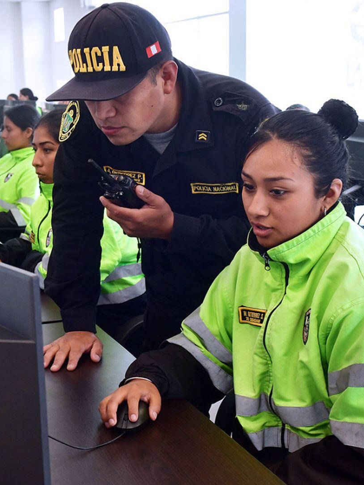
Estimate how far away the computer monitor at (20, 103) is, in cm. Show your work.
Opposite edges: (4, 103), (37, 104)
Actual span ≈ 38.8 cm
Span in the image = √((37 − 4)² + (104 − 103)²) = 33 px
Focal length ≈ 670 px
Distance from the camera = focal length × actual span / span in the image = 670 × 38.8 / 33 = 787.8 cm
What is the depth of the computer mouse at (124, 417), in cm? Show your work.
Opposite edges: (116, 417), (149, 417)
Actual span ≈ 5.3 cm
Span in the image = 149 − 116 = 33 px
Distance from the camera = focal length × actual span / span in the image = 670 × 5.3 / 33 = 107.6 cm
